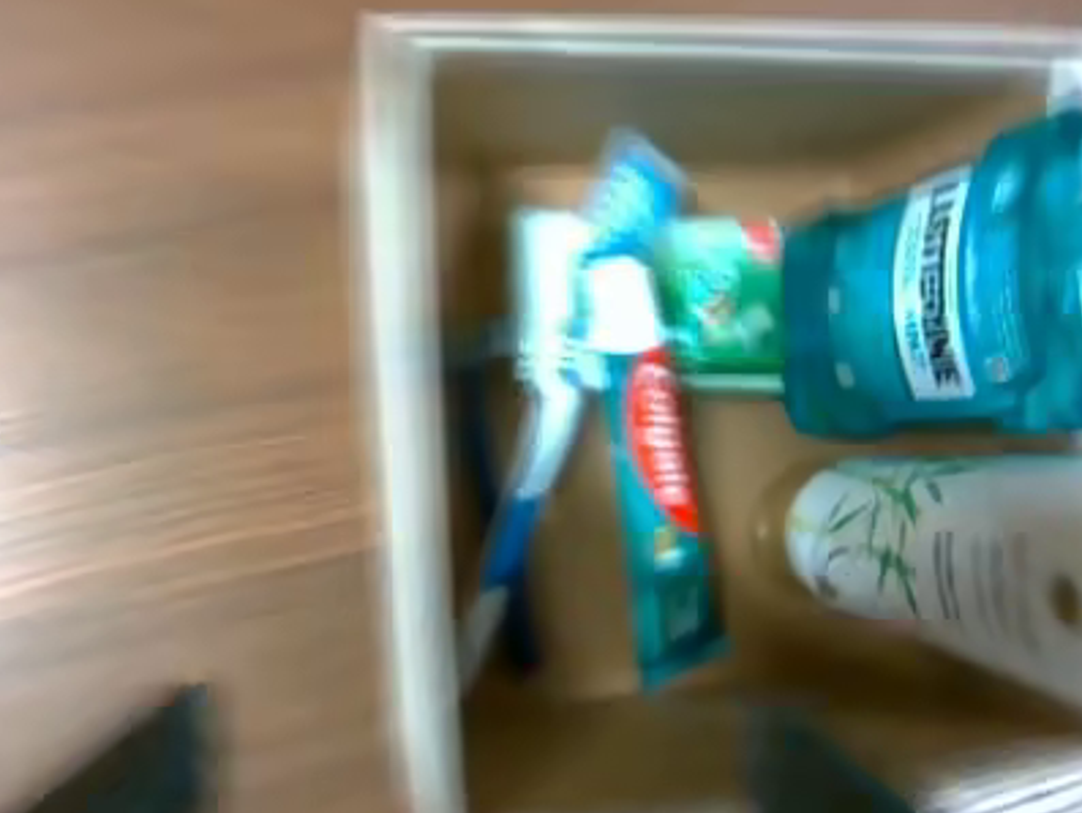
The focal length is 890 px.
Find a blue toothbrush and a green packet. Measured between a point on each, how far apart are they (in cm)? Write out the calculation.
Blue toothbrush: pixel (521, 511), depth ≈ 29.2 cm
Green packet: pixel (723, 290), depth ≈ 29.2 cm
Offset in the image plane ≈ 9.9 cm
Depth offset = 29.2 - 29.2 = 0.0 cm
Distance = √(offset in the image plane² + depth offset²) = √(9.9² + 0.0²) = 9.9 cm
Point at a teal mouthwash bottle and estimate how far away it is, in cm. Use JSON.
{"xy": [971, 290], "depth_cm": 21.8}
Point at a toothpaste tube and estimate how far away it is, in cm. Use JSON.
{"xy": [658, 511], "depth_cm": 27.9}
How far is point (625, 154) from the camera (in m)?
0.265
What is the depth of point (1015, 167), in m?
0.208
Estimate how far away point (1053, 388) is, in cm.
20.4
